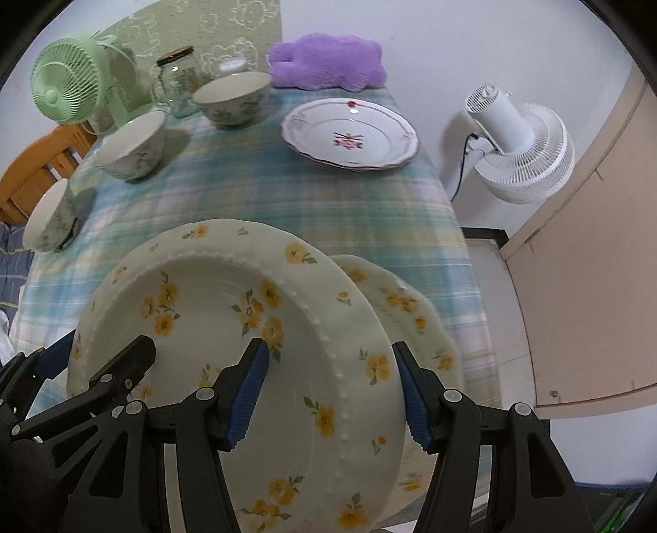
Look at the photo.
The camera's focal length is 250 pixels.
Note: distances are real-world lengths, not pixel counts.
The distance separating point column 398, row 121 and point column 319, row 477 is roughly 386 mm.
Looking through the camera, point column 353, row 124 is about 317 mm away.
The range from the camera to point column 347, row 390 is 91 mm.
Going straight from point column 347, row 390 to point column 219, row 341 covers 74 mm.
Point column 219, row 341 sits 125 mm from the camera.
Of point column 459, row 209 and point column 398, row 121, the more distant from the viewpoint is point column 459, row 209.
